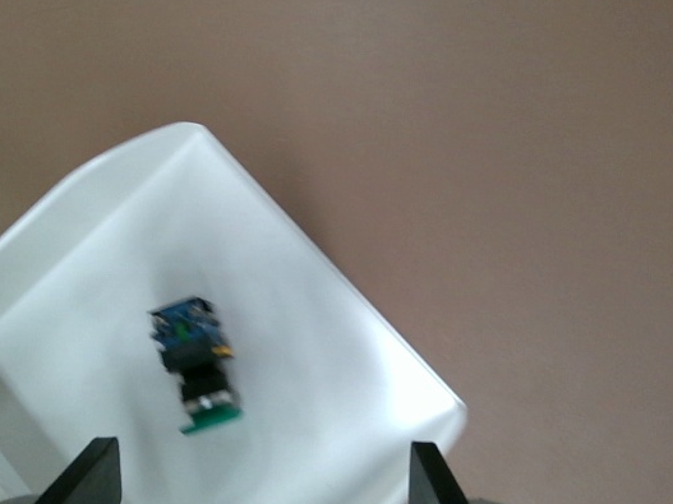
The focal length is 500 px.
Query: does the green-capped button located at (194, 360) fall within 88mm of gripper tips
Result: Nope
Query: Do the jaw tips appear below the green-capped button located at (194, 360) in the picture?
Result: Yep
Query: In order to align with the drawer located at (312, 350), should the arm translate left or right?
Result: Right
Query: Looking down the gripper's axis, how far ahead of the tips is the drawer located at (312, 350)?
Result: 14.6cm
